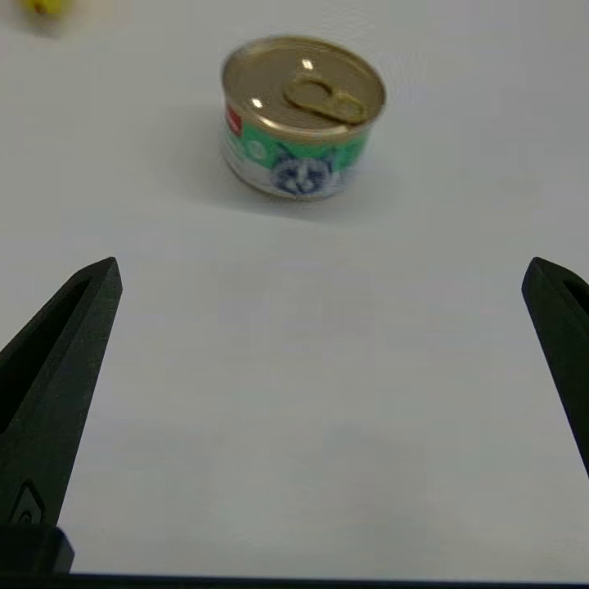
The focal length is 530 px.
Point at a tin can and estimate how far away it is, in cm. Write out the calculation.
Location: (304, 91)
Opposite edges: (257, 188), (323, 41)
Apparent span = sqrt((323 - 257)^2 + (188 - 41)^2) = 161 px
True span: about 7.3 cm
Depth = focal length * true span / apparent span = 530 * 7.3 / 161 = 24.0 cm
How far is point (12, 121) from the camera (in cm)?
24.0
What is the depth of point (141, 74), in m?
0.273
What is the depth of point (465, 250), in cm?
22.5
